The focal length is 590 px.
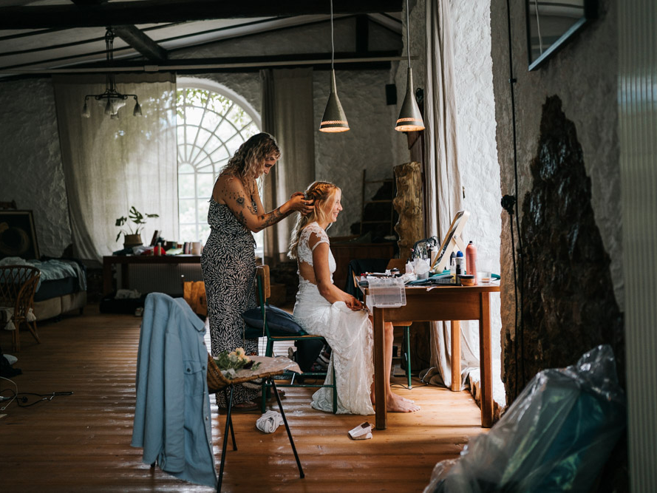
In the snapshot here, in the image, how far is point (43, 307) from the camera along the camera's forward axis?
713 cm

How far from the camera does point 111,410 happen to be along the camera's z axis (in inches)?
149

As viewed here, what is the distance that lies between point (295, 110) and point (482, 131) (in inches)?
201

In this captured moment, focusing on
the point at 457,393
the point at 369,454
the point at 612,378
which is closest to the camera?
the point at 612,378

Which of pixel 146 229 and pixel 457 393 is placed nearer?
pixel 457 393

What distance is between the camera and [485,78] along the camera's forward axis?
4.38 metres

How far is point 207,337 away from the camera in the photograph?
255 inches

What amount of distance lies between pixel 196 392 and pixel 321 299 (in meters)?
1.36

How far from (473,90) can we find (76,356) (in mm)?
4212

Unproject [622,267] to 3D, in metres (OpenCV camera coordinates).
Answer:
(0.89, 0.06, 1.77)

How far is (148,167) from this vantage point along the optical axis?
9.35 meters

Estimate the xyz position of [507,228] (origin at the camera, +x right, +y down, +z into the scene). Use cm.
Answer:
(90, -9, 295)

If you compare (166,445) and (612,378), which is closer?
(612,378)

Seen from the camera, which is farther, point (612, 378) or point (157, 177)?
point (157, 177)

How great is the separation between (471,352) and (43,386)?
3142 mm

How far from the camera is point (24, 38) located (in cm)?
802

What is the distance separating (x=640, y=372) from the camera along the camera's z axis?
5.24 ft

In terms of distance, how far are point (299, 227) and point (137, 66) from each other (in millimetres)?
4921

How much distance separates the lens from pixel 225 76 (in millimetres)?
9477

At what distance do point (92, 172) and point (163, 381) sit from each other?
7.74 meters

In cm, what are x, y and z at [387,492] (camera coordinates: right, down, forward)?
(25, 103, 246)

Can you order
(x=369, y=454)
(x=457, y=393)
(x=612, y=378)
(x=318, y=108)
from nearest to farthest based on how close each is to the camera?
(x=612, y=378) → (x=369, y=454) → (x=457, y=393) → (x=318, y=108)

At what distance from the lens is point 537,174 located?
2480mm
